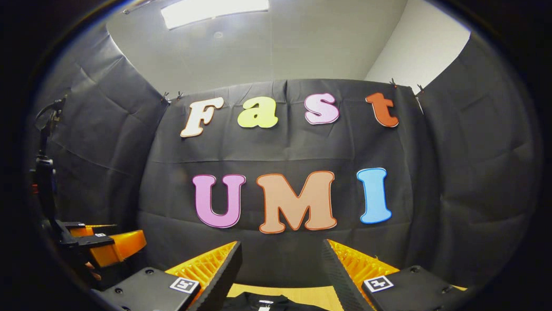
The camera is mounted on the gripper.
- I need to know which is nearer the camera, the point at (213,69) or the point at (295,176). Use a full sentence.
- Between the point at (213,69) and the point at (295,176), the one more in the foreground is the point at (295,176).
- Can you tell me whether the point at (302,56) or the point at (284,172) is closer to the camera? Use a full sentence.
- Depth-wise, of the point at (302,56) and the point at (284,172), the nearer is the point at (284,172).
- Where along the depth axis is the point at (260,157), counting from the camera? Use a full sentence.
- The estimated depth of the point at (260,157) from the camera is 33.7 inches.
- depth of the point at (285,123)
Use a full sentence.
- The distance from the camera to the point at (285,123) is 36.9 inches.
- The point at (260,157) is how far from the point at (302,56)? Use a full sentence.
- The point at (302,56) and the point at (260,157) are 74.5 inches apart.
